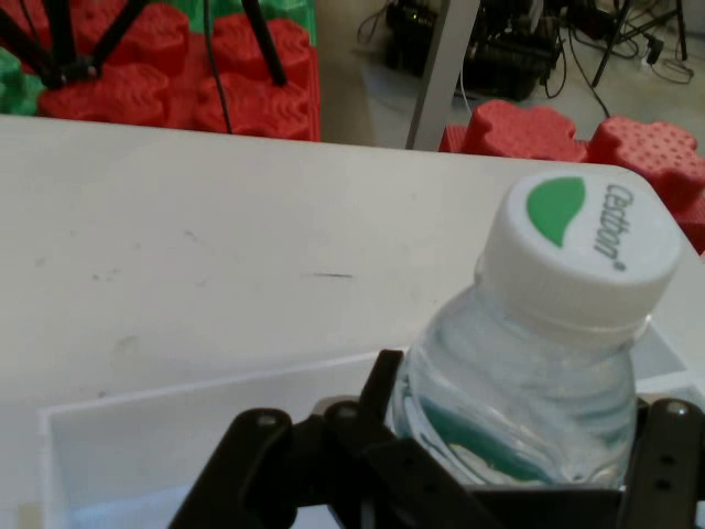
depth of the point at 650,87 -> 80.6in.
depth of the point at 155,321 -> 16.1in.
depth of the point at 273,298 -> 17.2in.
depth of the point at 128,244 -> 17.8in.
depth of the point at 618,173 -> 24.0in.
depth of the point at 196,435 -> 11.9in.
